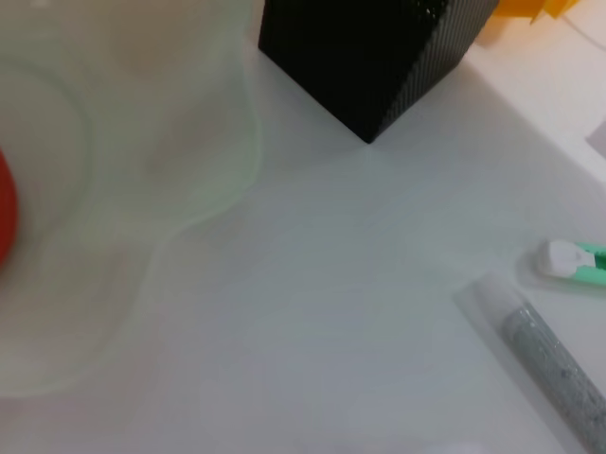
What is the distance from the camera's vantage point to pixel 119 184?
0.228 m

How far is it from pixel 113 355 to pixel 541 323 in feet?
0.535

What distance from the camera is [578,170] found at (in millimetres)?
269

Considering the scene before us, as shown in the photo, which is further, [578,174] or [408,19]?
[578,174]

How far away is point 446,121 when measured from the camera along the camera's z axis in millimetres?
269

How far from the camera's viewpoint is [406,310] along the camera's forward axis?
0.744 ft

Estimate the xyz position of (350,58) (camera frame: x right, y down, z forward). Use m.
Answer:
(0.021, -0.067, 0.225)

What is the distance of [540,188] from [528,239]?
28mm

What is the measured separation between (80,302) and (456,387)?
14.1 cm

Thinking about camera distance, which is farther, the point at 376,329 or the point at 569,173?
the point at 569,173

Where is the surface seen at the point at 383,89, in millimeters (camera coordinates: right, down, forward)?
(33, -55, 224)

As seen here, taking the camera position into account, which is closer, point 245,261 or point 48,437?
point 48,437

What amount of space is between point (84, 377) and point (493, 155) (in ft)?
0.638

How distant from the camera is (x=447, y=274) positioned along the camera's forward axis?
236 millimetres

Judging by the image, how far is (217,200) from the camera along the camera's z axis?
0.232m

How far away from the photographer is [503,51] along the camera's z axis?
293mm

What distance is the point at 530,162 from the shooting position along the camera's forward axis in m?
0.267

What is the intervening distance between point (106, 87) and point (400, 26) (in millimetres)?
123

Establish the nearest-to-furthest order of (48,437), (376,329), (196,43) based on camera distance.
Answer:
(48,437) < (376,329) < (196,43)

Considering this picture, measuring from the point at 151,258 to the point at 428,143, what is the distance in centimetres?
13.2

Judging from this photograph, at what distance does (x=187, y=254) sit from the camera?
8.70 inches

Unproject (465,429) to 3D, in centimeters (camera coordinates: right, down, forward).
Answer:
(6.1, 7.3, 21.2)

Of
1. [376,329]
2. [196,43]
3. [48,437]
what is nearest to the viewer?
[48,437]
